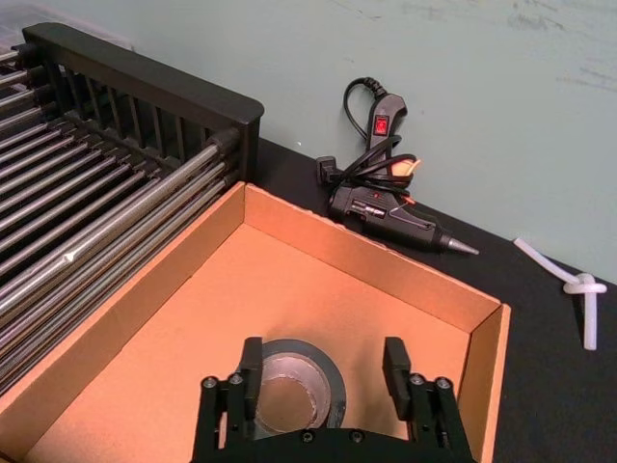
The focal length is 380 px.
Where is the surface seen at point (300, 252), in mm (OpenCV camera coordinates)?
(-8, 12, 291)

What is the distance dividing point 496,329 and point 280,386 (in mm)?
132

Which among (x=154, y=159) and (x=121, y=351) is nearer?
(x=121, y=351)

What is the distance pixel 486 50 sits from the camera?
25.3 cm

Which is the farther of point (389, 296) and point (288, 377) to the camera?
point (389, 296)

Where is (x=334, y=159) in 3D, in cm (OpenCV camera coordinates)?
(2.1, -6.9, 34.0)

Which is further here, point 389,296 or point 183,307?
point 389,296

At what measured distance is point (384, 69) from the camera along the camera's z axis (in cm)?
29.2

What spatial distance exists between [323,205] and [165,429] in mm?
208

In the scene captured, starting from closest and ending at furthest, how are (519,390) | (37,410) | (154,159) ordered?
(37,410) < (519,390) < (154,159)

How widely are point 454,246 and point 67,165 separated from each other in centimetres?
32.4

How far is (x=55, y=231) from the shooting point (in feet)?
0.841

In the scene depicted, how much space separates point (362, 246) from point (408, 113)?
122mm

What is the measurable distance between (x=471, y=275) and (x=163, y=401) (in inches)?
9.30

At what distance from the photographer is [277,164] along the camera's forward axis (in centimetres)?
36.7

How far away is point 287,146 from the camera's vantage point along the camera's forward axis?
0.387 m

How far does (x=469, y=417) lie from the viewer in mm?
202

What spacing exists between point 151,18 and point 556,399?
46.2 centimetres

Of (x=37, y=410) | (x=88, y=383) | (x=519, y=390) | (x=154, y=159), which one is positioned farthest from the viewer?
(x=154, y=159)

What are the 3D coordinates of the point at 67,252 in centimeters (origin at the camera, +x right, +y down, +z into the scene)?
(-10.9, 0.7, 16.9)

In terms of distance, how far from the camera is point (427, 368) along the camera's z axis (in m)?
0.240

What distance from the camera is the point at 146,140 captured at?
1.054 feet

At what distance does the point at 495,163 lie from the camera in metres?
0.296
